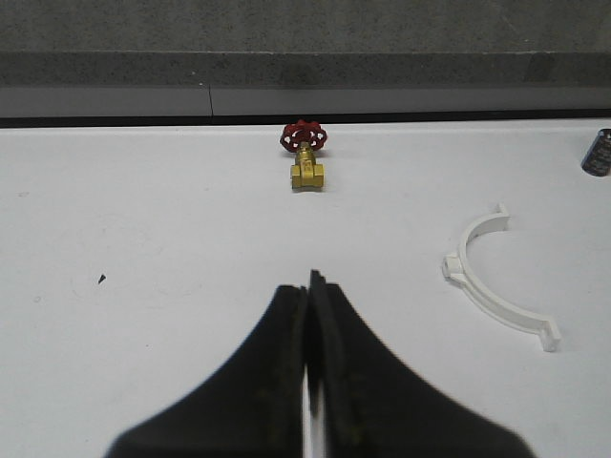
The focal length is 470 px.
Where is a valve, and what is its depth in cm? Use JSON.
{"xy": [302, 137], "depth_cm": 51.5}
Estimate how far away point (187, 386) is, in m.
0.342
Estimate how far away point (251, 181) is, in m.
0.506
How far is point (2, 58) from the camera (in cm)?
49.6
